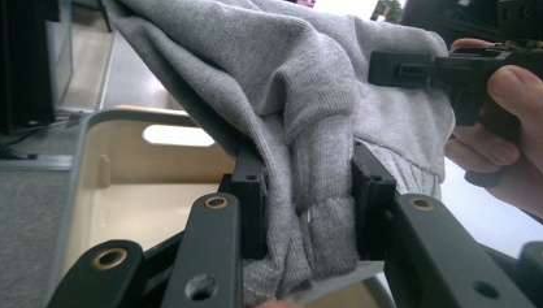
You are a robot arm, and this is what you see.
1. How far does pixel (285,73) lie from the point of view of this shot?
Approximately 9.2 cm.
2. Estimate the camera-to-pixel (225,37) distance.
Approximately 9.8 cm.
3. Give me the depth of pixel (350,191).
Approximately 8.8 cm.
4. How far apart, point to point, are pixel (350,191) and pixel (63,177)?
Approximately 137.8 cm.
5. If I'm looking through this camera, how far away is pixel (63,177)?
Approximately 114.7 cm.
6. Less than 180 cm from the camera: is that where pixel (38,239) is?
Yep.
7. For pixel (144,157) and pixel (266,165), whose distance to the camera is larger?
Pixel (144,157).
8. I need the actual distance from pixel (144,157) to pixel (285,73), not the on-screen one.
Approximately 27.2 cm.
